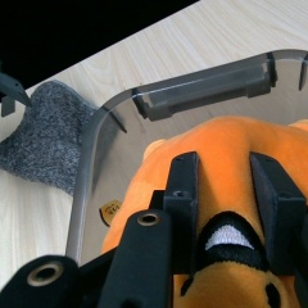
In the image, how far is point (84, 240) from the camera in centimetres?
15.1

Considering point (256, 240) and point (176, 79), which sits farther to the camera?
point (176, 79)

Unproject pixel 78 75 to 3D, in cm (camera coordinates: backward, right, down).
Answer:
(-45.9, -11.6, -12.4)

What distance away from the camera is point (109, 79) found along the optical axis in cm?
42.6

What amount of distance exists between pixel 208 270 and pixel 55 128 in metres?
0.315

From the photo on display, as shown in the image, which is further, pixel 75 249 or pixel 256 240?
pixel 75 249

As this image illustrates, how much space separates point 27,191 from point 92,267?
0.329 m

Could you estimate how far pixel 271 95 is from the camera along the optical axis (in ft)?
0.617

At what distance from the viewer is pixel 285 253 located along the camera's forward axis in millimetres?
70

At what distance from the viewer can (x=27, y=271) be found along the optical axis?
60 millimetres

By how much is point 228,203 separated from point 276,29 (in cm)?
36.9

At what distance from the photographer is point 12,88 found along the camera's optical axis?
0.289m

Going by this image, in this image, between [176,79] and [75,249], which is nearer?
[75,249]

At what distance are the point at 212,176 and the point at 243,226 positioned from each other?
2.1 cm

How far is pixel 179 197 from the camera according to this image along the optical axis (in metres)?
0.072

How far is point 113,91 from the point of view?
0.409 m

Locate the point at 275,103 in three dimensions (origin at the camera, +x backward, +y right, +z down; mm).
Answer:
(-192, 88, -37)
